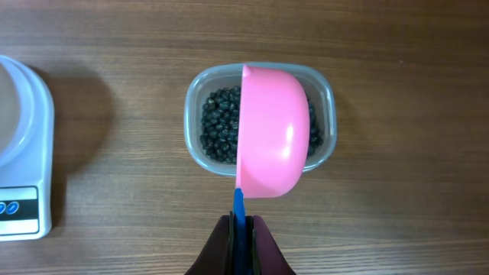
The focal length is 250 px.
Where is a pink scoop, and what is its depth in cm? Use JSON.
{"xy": [273, 109], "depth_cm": 10.7}
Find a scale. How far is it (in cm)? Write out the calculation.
Pixel: (27, 111)
Edge pixels: (27, 67), (27, 239)
Size in pixels = 239 - 67 = 172 px
Actual size ~ 20.3 cm
Distance from the camera = focal length * actual size / size in pixels = 250 * 20.3 / 172 = 29.5 cm
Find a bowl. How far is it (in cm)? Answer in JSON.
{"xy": [221, 76], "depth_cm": 27.2}
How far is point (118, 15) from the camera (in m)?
0.340
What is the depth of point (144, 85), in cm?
33.1
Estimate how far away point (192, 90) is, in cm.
26.2
